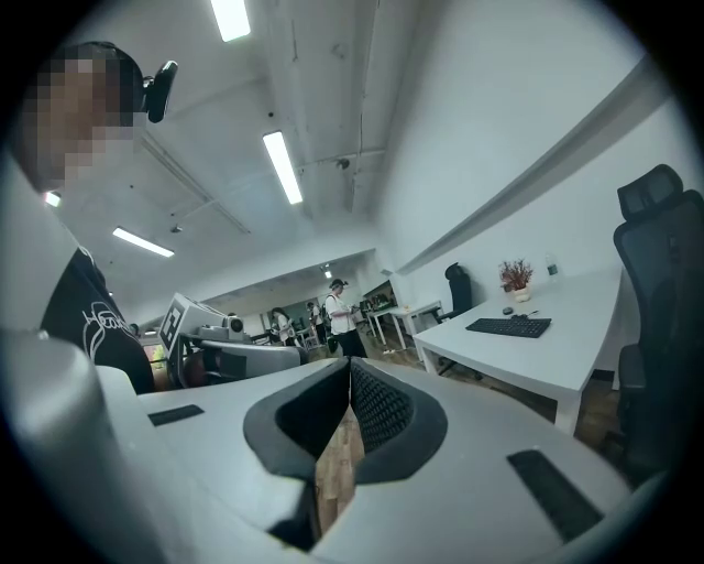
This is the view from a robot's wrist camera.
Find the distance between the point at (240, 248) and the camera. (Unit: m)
3.22
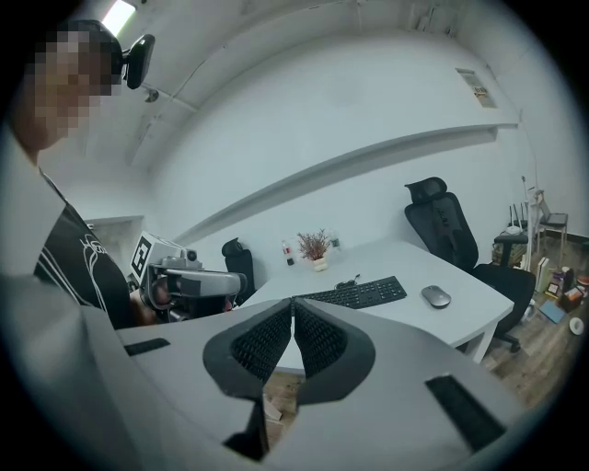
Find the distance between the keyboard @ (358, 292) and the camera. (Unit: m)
0.46
